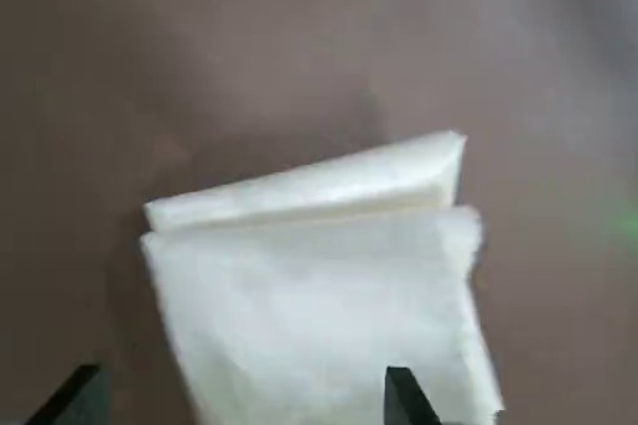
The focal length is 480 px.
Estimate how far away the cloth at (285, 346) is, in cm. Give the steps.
Actual size ≈ 14.8 cm
Edge pixels: (183, 371), (472, 302)
Size in the image = √((472 − 183)² + (371 − 302)²) = 297 px
Depth = focal length × actual size ÷ size in the image = 480 × 14.8 ÷ 297 = 23.9 cm
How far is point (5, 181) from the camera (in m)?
0.219
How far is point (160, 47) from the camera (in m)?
0.257
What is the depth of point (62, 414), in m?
0.113
